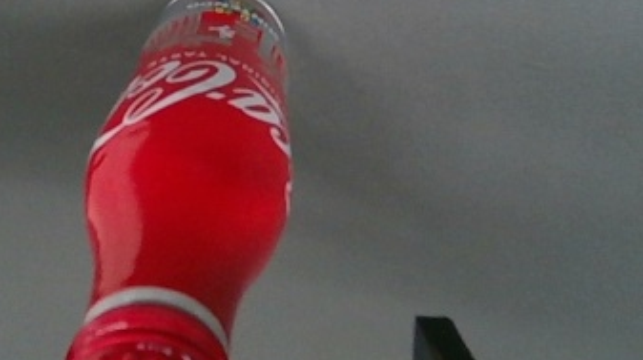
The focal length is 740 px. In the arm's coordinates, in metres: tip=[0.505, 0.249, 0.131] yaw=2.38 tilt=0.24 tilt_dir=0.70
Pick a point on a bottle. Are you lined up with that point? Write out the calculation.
Bottle: pixel (186, 191)
Spot straight below the gripper: (190, 330)
Offset right in the picture ≈ 0.001 m
Offset up in the picture ≈ 0.028 m
Picture right, in the arm's axes = (cos(yaw), sin(yaw)) = (cos(2.38), sin(2.38)) = (-0.724, 0.690)
Picture up, in the arm's axes = (-sin(yaw), cos(yaw)) = (-0.690, -0.724)
Move = offset right * picture right + offset up * picture up = 0.001 * (-0.724, 0.690) + 0.028 * (-0.690, -0.724) = (-0.020, -0.020) m
Target = tip + move = (0.505, 0.249) + (-0.020, -0.020) = (0.485, 0.229) m
Length of the move = sqrt((-0.020)^2 + (-0.020)^2) = 0.028 m
Lined up (within 0.02 m)? 0.028 >= 0.02, so no
